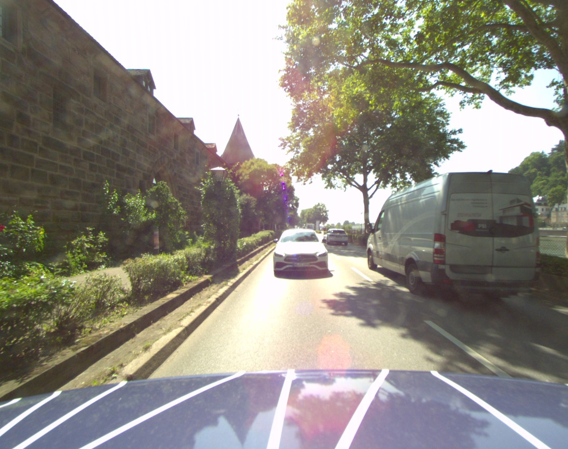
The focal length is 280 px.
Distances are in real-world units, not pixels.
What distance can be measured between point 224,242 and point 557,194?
27.3 ft

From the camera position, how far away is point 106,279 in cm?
783

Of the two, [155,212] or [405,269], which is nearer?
[405,269]

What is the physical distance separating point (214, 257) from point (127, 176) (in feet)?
26.9

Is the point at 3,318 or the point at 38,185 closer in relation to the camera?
the point at 3,318

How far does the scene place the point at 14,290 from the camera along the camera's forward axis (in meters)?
6.44

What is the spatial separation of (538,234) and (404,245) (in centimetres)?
264

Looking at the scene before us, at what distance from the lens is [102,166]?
1257 cm

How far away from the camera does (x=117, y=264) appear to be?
10845mm

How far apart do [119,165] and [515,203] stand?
15140 millimetres

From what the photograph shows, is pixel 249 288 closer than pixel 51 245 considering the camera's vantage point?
Yes

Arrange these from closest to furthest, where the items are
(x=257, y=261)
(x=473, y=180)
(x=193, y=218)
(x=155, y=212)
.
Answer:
(x=473, y=180)
(x=257, y=261)
(x=155, y=212)
(x=193, y=218)

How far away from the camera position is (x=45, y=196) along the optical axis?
965cm

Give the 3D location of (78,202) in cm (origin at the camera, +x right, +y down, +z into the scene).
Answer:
(-803, -87, 1115)

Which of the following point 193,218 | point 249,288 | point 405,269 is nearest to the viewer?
point 405,269

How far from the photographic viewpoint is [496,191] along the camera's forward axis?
14.2 feet

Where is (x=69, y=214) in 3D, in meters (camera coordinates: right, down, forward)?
(-8.04, -0.34, 10.71)

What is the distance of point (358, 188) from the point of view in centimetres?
3231

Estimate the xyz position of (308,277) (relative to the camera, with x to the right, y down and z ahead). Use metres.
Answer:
(0.83, 1.75, 9.15)

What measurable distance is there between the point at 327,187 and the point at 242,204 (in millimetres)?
16177

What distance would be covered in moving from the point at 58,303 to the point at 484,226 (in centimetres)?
565

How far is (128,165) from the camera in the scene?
14.5 m

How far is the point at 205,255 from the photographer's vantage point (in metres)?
7.78
